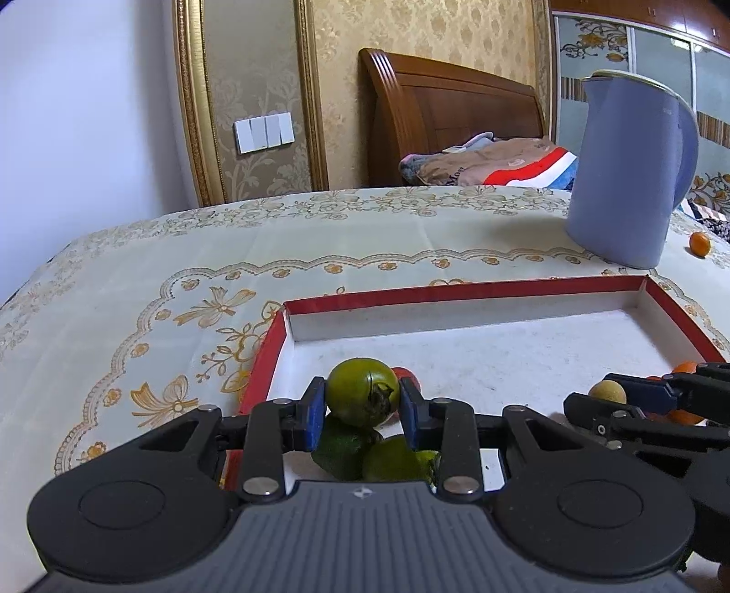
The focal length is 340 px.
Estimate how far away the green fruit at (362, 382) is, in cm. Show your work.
Real size: about 2.9 cm
Edges: (359, 426), (365, 358)
Size in pixels = sqrt((365 - 359)^2 + (426 - 358)^2) = 68 px
Depth = focal length * real size / size in pixels = 340 * 2.9 / 68 = 14.5 cm
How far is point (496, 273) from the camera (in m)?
0.309
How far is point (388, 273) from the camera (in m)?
0.321
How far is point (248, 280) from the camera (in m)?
0.326
